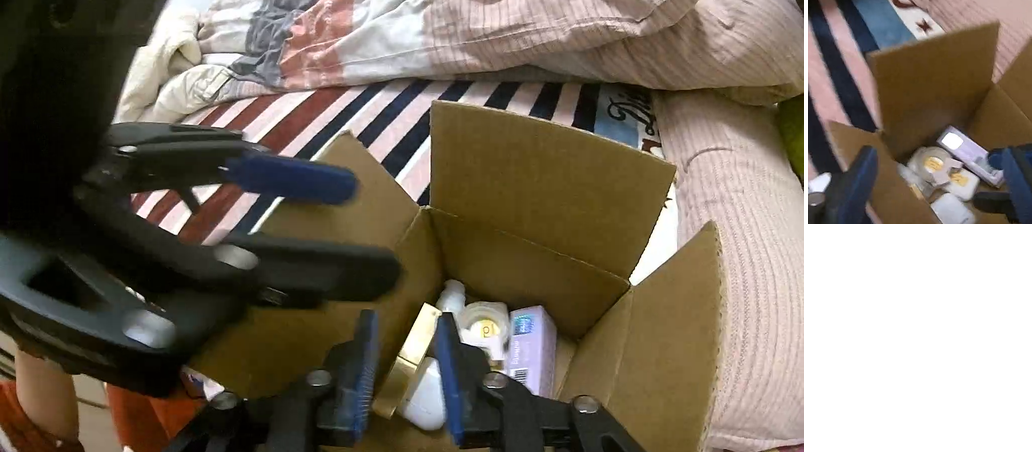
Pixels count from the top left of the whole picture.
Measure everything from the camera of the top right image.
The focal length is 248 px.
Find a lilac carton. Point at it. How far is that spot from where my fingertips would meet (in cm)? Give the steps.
Where the fingertips would meet: pixel (940, 150), depth ≈ 13.1 cm
Lilac carton: pixel (970, 151), depth ≈ 27.4 cm
Forward = object depth − fingertip depth = 27.4 − 13.1 = 14.3 cm
Right of the fingertips ≈ 3.3 cm
Down from the fingertips ≈ 4.0 cm
Straight-line distance = √(forward² + right² + down²) = √(14.3² + 3.3² + 4.0²) = 15.2 cm
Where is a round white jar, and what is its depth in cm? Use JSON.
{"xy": [934, 162], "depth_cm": 27.2}
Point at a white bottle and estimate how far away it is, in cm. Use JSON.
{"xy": [953, 211], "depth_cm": 24.6}
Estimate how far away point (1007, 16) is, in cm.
40.0
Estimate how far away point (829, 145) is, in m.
0.272
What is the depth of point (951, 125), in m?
0.286
